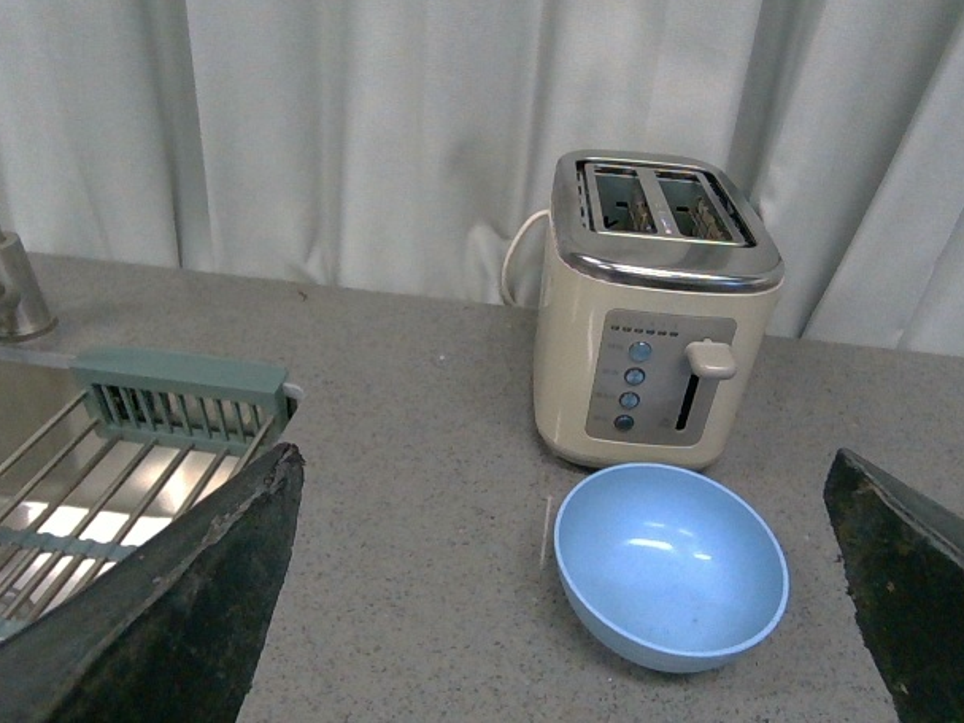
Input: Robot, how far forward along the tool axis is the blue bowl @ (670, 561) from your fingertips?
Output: 8.5 inches.
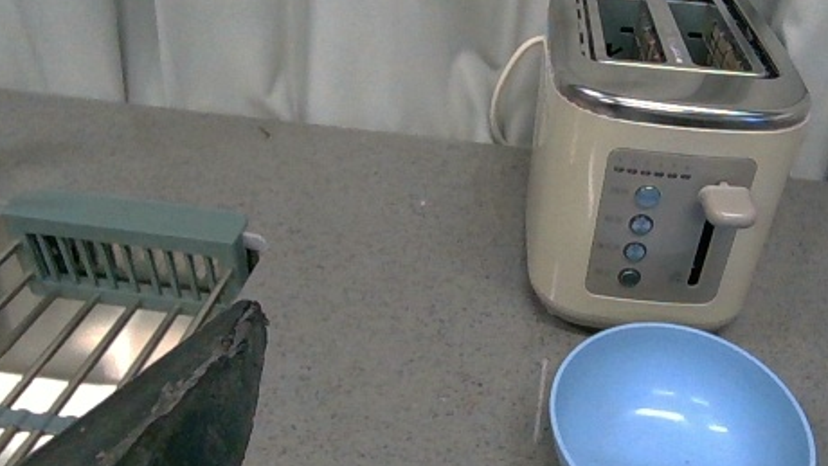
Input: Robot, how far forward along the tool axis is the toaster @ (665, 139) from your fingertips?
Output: 11.0 inches.
